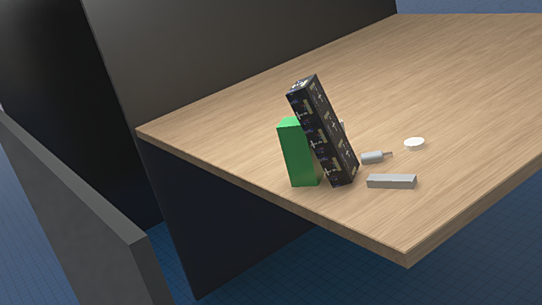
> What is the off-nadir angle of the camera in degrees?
67
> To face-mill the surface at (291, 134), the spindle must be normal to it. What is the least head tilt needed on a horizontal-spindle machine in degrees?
0
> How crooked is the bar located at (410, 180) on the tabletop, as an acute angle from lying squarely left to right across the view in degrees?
28
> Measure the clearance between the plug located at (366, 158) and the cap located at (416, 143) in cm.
3.4
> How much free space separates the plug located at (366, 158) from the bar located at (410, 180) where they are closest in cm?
5.9
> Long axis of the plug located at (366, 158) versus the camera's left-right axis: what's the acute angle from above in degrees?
7
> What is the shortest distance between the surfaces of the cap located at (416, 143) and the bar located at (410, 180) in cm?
11.4
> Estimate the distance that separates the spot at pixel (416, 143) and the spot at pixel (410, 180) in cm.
15.0
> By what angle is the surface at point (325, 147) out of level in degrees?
90
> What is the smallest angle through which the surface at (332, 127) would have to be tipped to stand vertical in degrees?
14
